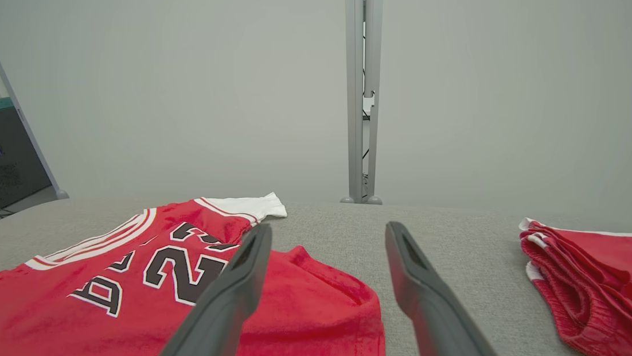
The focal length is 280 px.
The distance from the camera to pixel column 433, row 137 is 65.5 cm.
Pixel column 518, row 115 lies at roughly 59.6 cm from the camera.
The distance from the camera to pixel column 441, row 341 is 5.9 cm.
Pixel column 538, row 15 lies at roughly 52.8 cm from the camera.
